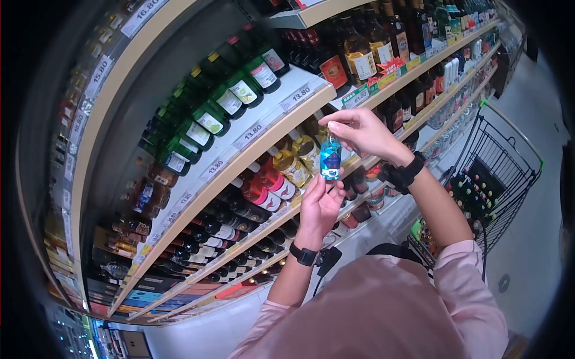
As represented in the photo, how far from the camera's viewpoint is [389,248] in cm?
53.6

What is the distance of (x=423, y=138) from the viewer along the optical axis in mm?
998

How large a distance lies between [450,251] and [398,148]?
21.0 cm

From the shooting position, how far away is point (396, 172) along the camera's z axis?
28.8 centimetres

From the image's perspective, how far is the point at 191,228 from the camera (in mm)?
659

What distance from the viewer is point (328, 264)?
0.382 m

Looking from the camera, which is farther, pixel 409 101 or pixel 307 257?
pixel 409 101

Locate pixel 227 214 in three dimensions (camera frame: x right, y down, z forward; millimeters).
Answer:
(-259, 100, 669)

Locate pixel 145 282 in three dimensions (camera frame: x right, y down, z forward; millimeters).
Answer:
(-985, 627, 796)

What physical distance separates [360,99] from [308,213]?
381 mm

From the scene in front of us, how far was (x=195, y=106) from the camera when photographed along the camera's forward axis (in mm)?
454

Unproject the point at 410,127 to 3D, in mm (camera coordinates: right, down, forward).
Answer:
(549, -290, 722)

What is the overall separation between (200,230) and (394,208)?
54.31 inches

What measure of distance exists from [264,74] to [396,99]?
50.2cm

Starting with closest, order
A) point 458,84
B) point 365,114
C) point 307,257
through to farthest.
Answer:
1. point 365,114
2. point 307,257
3. point 458,84

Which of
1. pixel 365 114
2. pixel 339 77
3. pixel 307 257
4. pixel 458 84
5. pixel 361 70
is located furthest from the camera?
pixel 458 84

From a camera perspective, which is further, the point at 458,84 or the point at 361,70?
the point at 458,84

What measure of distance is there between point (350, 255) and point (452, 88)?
149.8 centimetres

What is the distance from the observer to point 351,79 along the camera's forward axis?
0.522 metres

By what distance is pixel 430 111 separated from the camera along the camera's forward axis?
2.272ft

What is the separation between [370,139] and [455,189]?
936 mm

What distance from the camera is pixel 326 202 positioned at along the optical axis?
396 millimetres

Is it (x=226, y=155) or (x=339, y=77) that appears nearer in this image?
(x=226, y=155)
